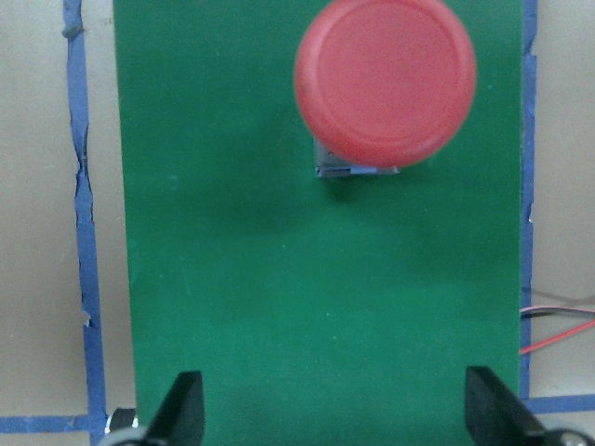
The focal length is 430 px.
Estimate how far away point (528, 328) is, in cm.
24.0
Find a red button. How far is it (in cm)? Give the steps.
Position in the image: (385, 67)
Endpoints: (295, 83), (474, 83)
Apparent size = 474 - 295 = 179 px
True size ~ 4.8 cm
Distance = focal length * true size / apparent size = 430 * 4.8 / 179 = 11.5 cm
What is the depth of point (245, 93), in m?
0.159
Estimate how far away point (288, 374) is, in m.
0.167
